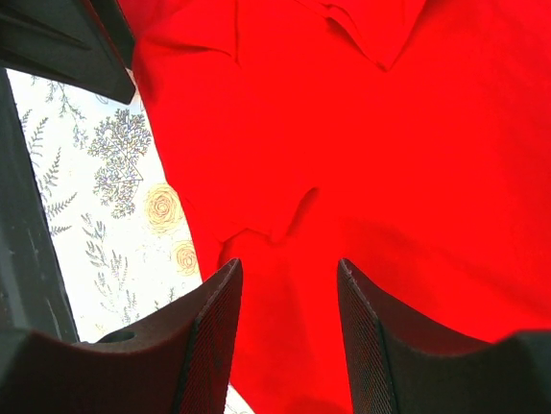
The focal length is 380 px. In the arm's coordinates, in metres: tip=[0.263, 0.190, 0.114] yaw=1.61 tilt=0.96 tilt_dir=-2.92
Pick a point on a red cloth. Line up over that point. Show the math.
Red cloth: pixel (405, 131)
Where the gripper would land: (329, 258)
Error right in the image ≈ 0.048 m
Error up in the image ≈ 0.079 m
Image right, in the arm's axes = (cos(yaw), sin(yaw)) = (cos(1.61), sin(1.61)) = (-0.039, 0.999)
Image up, in the arm's axes = (-sin(yaw), cos(yaw)) = (-0.999, -0.039)
Move = error right × image right + error up × image up = 0.048 × (-0.039, 0.999) + 0.079 × (-0.999, -0.039) = (-0.081, 0.045) m
New position = tip + move = (0.263, 0.190) + (-0.081, 0.045) = (0.182, 0.235) m
Length of the move = √((-0.081)² + 0.045²) = 0.093 m
Lined up before moving (within 0.02 m)? 0.093 ≥ 0.02, so no
